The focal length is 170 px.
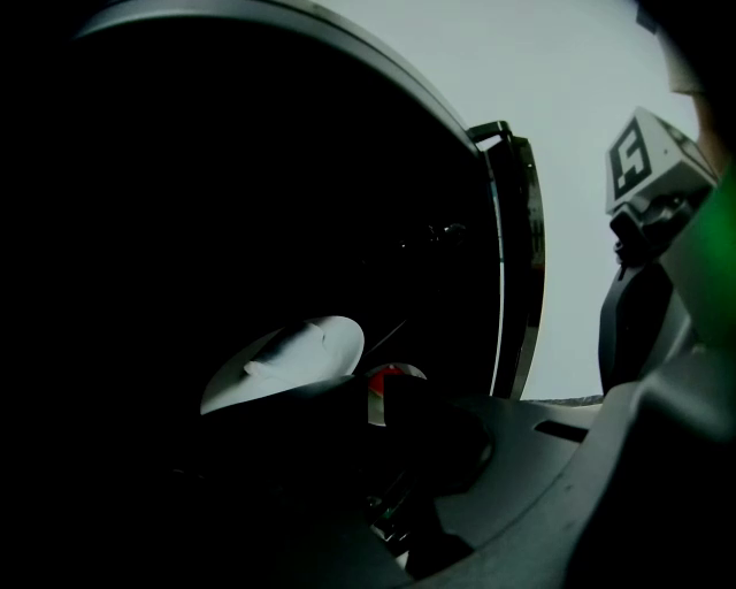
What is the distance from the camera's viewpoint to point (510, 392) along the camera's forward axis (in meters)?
0.242

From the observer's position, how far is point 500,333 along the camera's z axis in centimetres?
23.1

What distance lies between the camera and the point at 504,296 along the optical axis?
0.693ft
